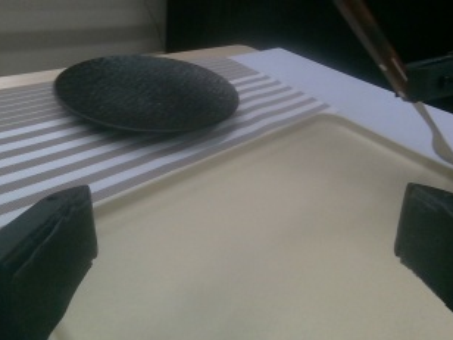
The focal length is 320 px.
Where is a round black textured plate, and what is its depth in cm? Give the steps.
Position in the image: (134, 91)
Edges: (54, 88), (236, 99)
Size in pixels = √((236 - 54)² + (99 - 88)²) = 182 px
Physical size ≈ 20.2 cm
Depth = focal length × physical size / size in pixels = 320 × 20.2 / 182 = 35.5 cm
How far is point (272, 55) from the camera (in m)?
0.622
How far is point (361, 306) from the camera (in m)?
0.203
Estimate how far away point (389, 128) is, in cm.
42.3
